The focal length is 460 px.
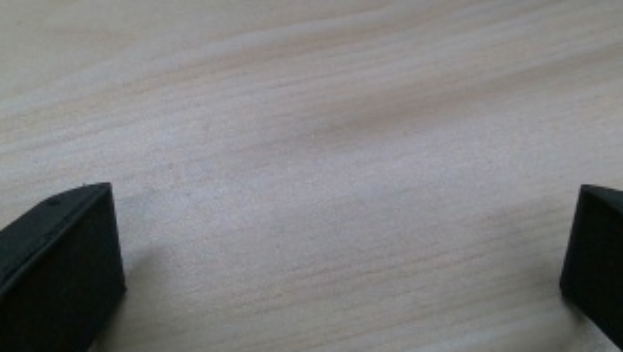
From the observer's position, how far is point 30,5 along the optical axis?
0.13m

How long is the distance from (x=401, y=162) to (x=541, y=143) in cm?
3.6

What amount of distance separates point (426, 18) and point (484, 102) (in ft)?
0.10

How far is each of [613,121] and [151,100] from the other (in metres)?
0.12

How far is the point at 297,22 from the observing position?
0.13 metres

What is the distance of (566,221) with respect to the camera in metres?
0.11

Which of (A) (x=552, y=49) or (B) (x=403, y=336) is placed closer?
(B) (x=403, y=336)

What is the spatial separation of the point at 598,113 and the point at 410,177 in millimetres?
53

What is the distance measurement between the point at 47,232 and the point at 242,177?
1.94 inches

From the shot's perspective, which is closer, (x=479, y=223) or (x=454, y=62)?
(x=479, y=223)

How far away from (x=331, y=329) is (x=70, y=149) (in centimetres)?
7.6

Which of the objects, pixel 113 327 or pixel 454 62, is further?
pixel 454 62

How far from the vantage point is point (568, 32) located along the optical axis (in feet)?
0.43

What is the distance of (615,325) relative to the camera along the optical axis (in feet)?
0.25

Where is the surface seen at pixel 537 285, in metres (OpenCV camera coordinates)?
(0.048, 0.023, 0.099)

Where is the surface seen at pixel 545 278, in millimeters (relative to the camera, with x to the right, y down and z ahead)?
(50, 22, 100)

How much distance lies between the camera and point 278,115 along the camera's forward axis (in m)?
0.12

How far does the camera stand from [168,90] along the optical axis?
119 millimetres

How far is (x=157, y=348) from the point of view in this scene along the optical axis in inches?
3.62

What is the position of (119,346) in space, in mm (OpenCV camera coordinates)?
(-39, 35, 92)

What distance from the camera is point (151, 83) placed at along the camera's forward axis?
0.12m
